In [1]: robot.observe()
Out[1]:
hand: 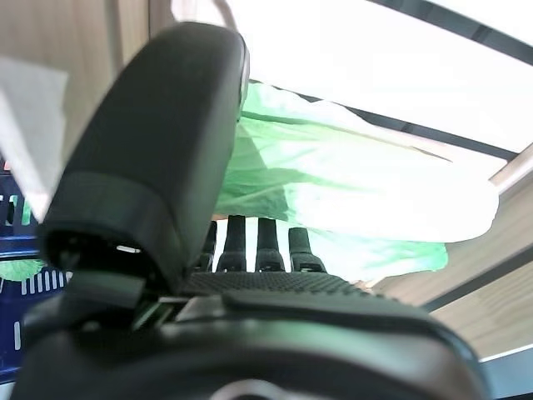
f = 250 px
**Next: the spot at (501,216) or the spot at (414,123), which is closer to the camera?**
spot at (414,123)

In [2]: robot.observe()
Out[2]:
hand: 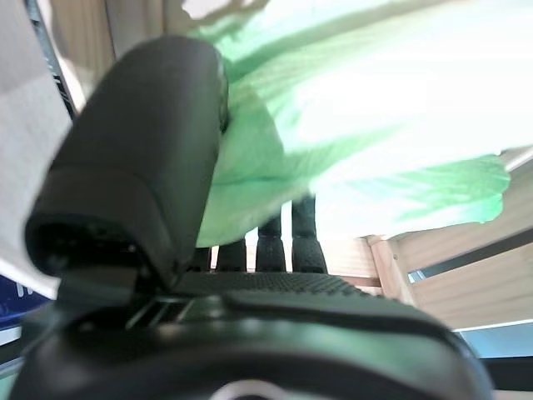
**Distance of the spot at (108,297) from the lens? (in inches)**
1.9

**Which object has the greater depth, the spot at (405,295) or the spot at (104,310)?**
spot at (405,295)

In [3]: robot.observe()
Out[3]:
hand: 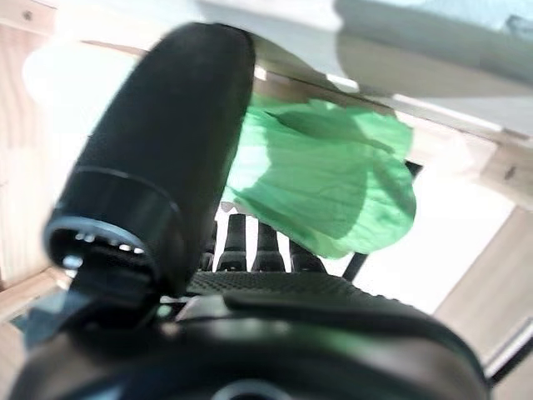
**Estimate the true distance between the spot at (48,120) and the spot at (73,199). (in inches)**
12.7

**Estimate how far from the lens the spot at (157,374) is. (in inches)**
1.6

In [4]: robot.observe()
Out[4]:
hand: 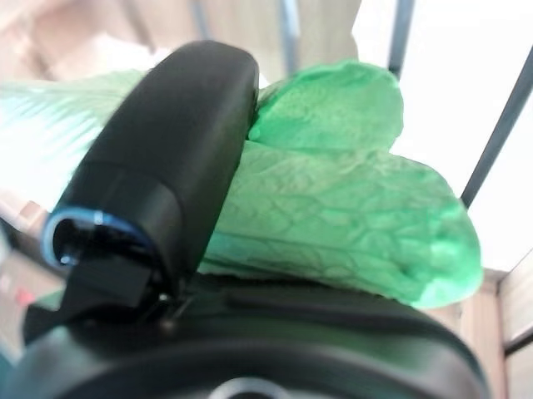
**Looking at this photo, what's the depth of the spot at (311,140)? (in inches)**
3.4

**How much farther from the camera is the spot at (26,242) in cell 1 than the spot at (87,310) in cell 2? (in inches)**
9.6

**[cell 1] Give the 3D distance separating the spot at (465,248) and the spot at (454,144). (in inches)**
5.8

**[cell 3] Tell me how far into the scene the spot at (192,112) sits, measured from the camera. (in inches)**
2.6

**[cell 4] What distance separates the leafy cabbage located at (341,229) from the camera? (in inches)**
2.6

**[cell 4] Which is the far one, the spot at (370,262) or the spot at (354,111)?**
spot at (354,111)

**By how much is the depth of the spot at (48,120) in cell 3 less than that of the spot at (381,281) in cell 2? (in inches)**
2.8

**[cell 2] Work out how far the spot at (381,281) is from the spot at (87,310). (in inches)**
15.8

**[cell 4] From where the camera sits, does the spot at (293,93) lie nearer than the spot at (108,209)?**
nope

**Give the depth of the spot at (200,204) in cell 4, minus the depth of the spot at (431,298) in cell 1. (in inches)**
-10.2

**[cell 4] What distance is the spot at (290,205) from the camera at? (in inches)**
2.8

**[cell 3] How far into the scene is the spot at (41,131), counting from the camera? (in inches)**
11.6

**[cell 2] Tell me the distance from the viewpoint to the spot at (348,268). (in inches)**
15.0

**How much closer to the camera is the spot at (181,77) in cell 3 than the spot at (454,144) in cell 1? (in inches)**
5.7

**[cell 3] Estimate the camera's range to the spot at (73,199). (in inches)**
2.0

